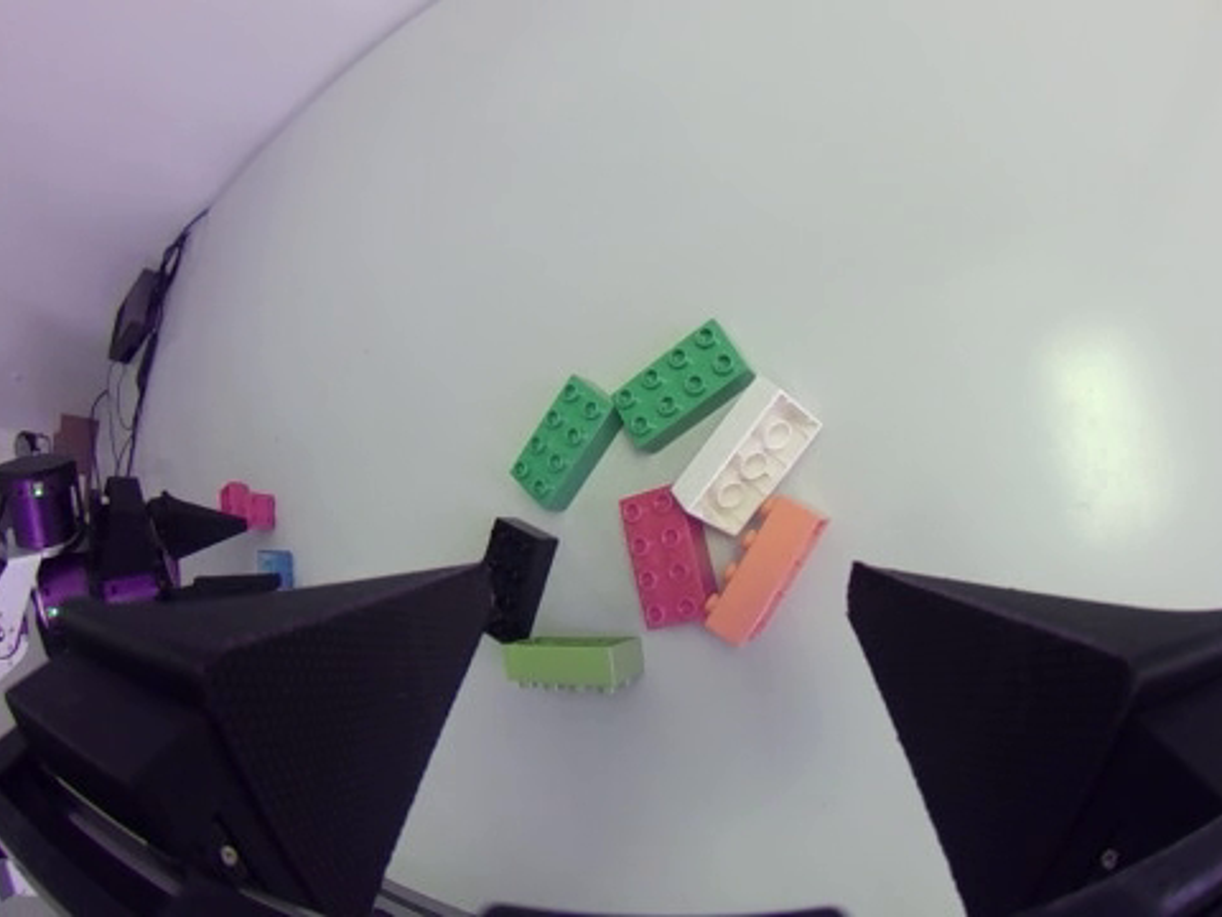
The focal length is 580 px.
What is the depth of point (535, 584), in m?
0.286
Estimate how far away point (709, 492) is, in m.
0.246
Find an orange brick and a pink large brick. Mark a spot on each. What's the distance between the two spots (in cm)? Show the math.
Orange brick: pixel (759, 576), depth ≈ 22.5 cm
Pink large brick: pixel (675, 576), depth ≈ 24.9 cm
Difference in the image plane ≈ 3.4 cm
Depth difference = 24.9 − 22.5 = 2.4 cm
Straight-line distance = √(difference in the image plane² + depth difference²) = √(3.4² + 2.4²) = 4.2 cm
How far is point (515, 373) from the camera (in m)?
0.330
